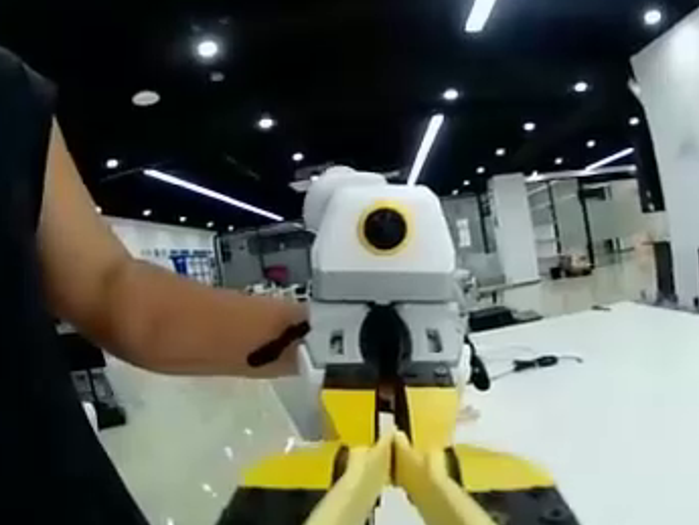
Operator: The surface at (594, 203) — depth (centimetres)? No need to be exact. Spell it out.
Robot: Four hundred eighty-four centimetres.
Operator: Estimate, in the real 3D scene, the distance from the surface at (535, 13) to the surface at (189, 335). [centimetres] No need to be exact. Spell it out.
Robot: Three hundred fifteen centimetres.
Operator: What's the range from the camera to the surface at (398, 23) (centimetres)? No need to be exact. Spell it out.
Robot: Two hundred sixty-six centimetres.
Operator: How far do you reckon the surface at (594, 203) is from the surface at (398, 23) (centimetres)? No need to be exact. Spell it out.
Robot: Three hundred seventy-one centimetres.
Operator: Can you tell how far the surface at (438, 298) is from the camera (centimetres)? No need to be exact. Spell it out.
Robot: Twenty-three centimetres.
